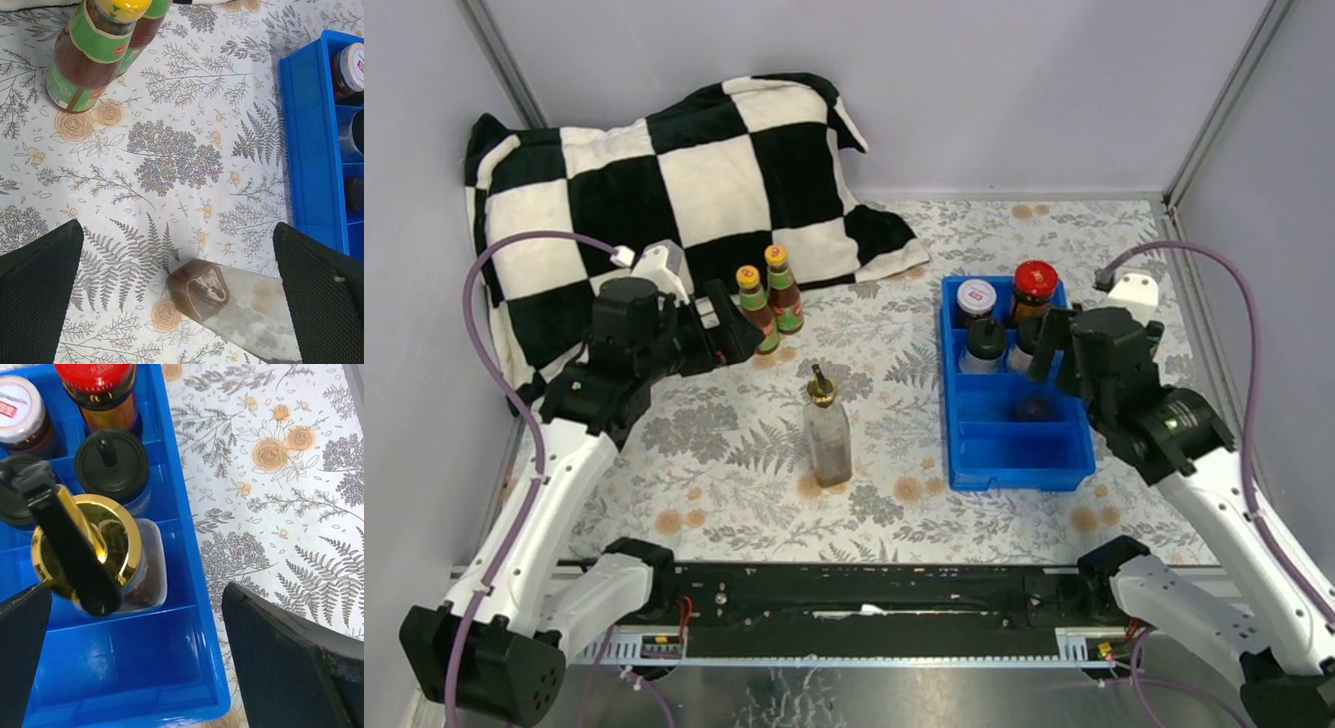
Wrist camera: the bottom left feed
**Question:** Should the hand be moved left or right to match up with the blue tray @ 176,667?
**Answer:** right

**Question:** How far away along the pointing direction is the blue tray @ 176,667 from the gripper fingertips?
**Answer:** 4.4 centimetres

